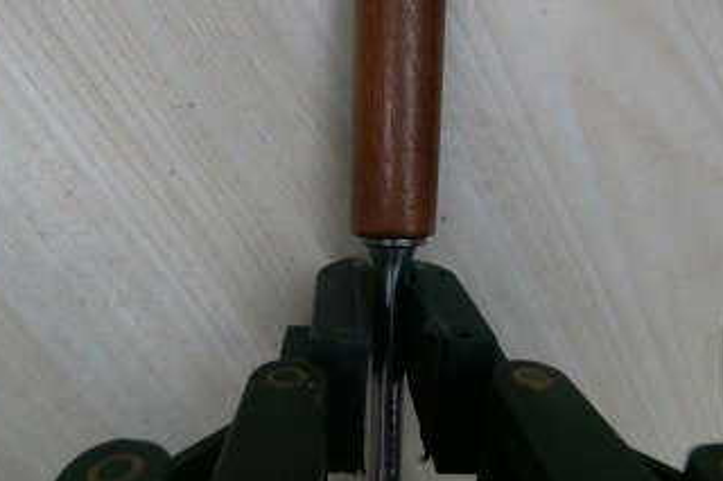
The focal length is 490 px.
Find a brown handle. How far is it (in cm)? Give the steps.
Location: (401, 25)
Edges: (355, 118), (439, 120)
Span in the image = sqrt((439 - 355)**2 + (120 - 118)**2) = 84 px
Actual span ~ 1.4 cm
Depth = focal length * actual span / span in the image = 490 * 1.4 / 84 = 8.2 cm
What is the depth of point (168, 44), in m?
0.102
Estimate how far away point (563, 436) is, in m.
0.059
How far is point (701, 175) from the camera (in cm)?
12.7
